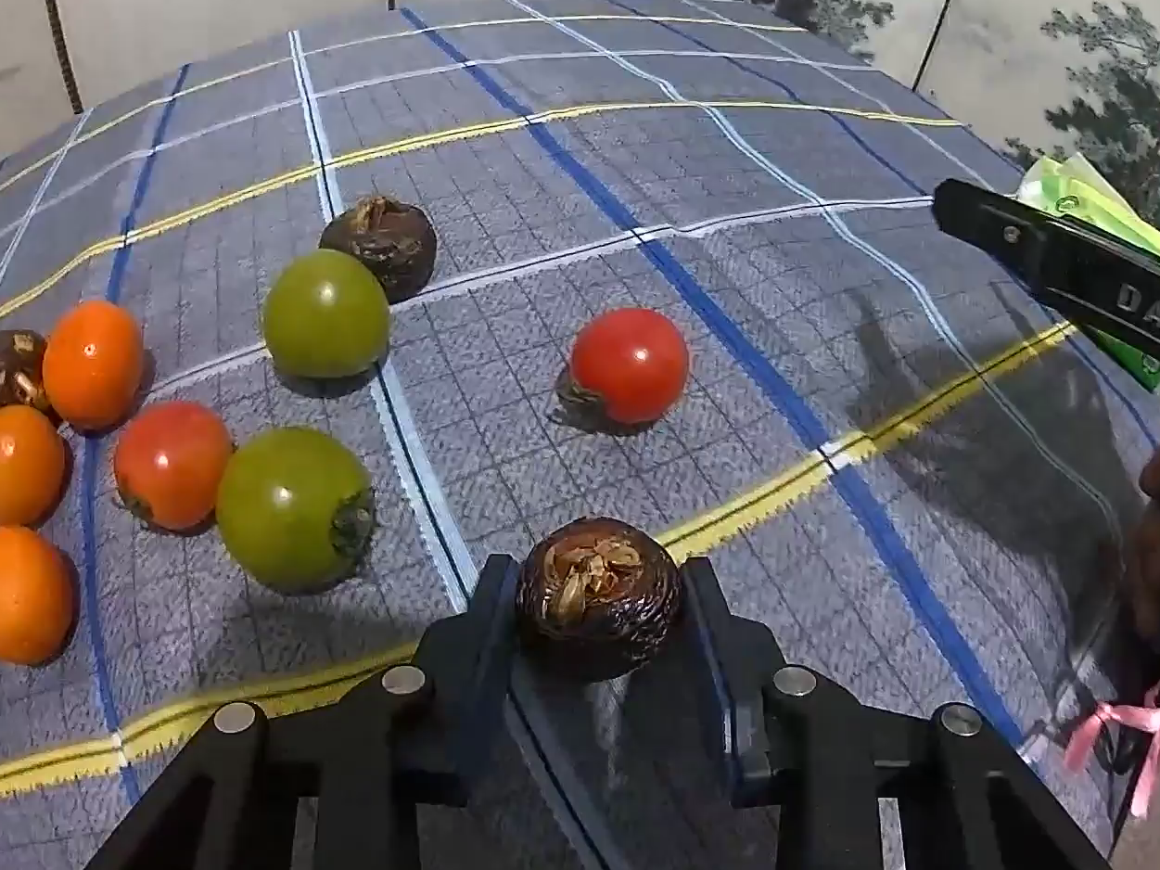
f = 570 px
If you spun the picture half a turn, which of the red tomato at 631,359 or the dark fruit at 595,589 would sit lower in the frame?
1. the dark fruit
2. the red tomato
2.
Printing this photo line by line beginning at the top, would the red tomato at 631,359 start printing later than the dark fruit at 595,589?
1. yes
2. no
2.
